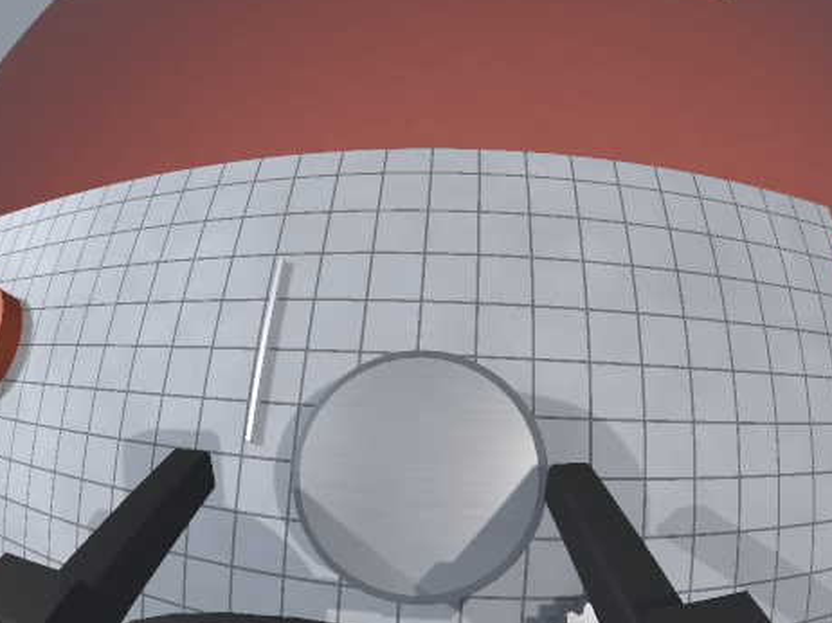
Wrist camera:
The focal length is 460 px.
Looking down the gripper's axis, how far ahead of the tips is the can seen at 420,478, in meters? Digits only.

0.006

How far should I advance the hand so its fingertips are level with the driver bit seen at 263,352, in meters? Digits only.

0.067

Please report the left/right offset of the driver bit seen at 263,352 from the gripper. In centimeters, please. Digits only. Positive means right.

-5.4

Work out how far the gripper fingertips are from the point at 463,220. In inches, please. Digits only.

5.1

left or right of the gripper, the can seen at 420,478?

right

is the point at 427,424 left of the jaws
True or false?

False

